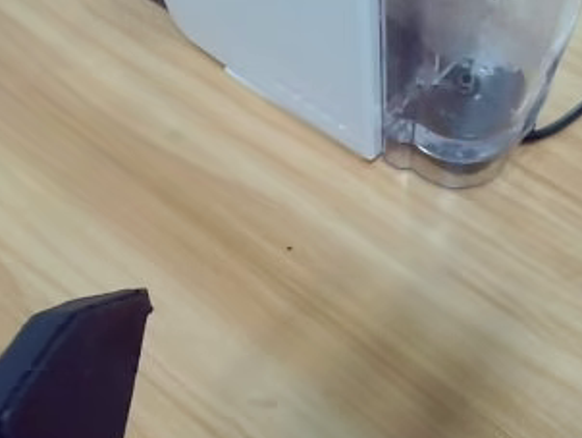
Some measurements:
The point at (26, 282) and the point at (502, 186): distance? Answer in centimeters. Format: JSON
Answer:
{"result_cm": 28.4}
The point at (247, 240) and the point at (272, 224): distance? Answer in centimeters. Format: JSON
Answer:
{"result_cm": 1.7}
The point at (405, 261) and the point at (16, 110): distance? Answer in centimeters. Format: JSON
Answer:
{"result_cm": 27.9}
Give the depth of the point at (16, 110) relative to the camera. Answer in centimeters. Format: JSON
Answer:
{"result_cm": 41.8}
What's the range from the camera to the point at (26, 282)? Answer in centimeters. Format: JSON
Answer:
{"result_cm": 35.0}
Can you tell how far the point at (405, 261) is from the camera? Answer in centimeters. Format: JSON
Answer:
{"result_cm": 32.1}
